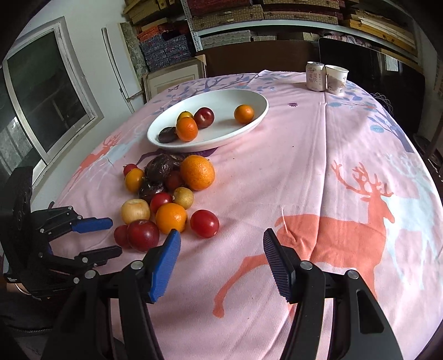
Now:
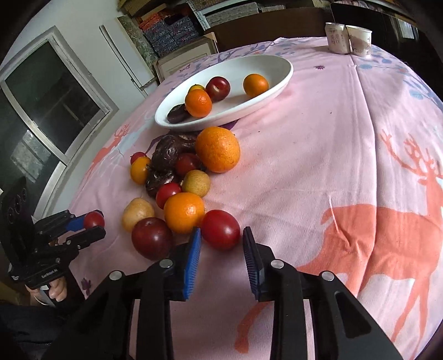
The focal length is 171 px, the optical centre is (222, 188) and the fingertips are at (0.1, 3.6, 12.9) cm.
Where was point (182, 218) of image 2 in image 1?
[170, 222]
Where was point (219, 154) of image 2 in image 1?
[197, 178]
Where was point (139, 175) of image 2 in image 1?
[134, 183]
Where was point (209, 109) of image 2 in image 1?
[195, 135]
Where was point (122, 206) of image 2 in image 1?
[113, 209]
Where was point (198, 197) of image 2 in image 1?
[182, 208]
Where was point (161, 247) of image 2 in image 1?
[151, 243]
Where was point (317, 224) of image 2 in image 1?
[271, 226]
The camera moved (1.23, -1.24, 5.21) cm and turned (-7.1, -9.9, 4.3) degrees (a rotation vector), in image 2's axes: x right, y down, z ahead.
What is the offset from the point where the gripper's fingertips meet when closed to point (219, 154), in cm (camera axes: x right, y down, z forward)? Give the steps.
Same point in image 1: (197, 178)
Lens distortion: too large to triangulate
Estimated depth ≈ 14.8 cm
Right of the camera ≈ -0.3 cm
Down from the camera ≈ -3.1 cm
From the fingertips = (right, down, depth) - fingertips = (-0.3, -3.1, 14.8) - (0.1, 3.6, 12.9) = (-0.4, -6.7, 1.9) cm
Between the fingers? no
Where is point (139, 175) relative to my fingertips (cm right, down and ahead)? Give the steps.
Same point in image 1: (134, 183)
Lens distortion: too large to triangulate
Estimated depth ≈ 19.8 cm
Right of the camera ≈ -10.5 cm
Down from the camera ≈ -1.8 cm
From the fingertips = (right, down, depth) - fingertips = (-10.5, -1.8, 19.8) - (0.1, 3.6, 12.9) = (-10.6, -5.4, 6.9) cm
Between the fingers? no
